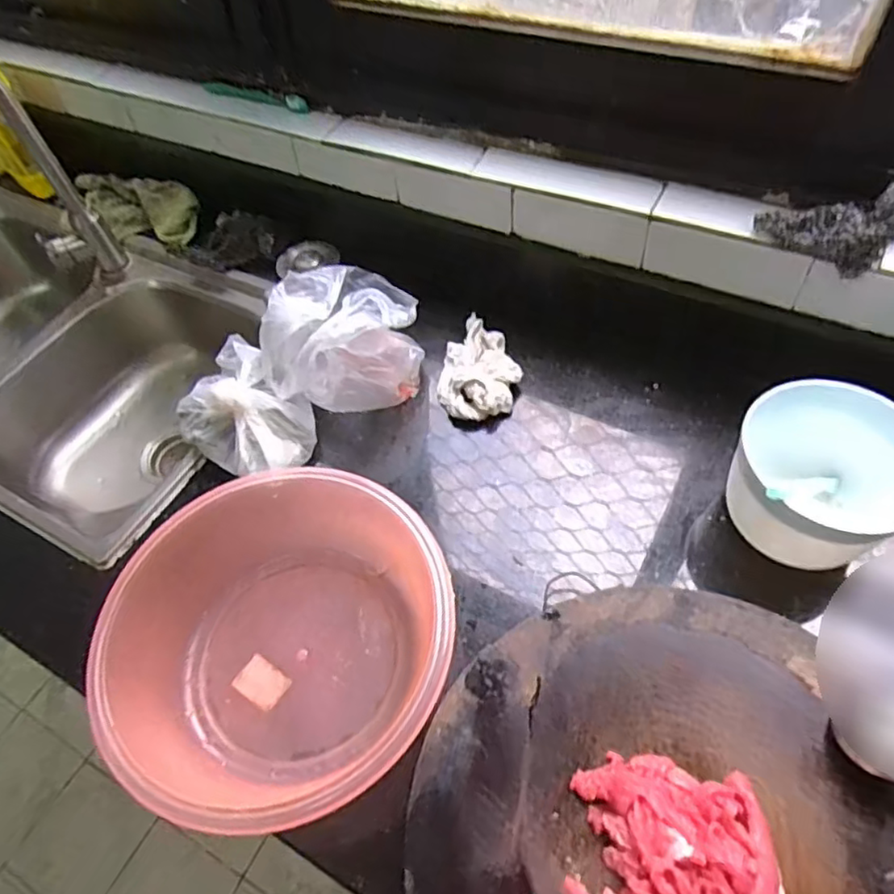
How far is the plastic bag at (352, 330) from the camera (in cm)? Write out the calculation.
Edge pixels: (260, 349), (423, 350)
Real span ≈ 18.1 cm
Span in the image = √((423 − 260)² + (350 − 349)²) = 163 px
Focal length ≈ 630 px
Distance = focal length × real span ÷ span in the image = 630 × 18.1 ÷ 163 = 70.0 cm
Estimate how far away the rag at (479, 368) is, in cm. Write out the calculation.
Edge pixels: (473, 313), (473, 422)
Real span ≈ 12.4 cm
Span in the image = 422 − 313 = 109 px
Distance = focal length × real span ÷ span in the image = 630 × 12.4 ÷ 109 = 71.7 cm
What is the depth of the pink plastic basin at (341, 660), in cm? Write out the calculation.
Edge pixels: (88, 650), (453, 650)
Real span ≈ 29.9 cm
Span in the image = 453 − 88 = 365 px
Distance = focal length × real span ÷ span in the image = 630 × 29.9 ÷ 365 = 51.6 cm
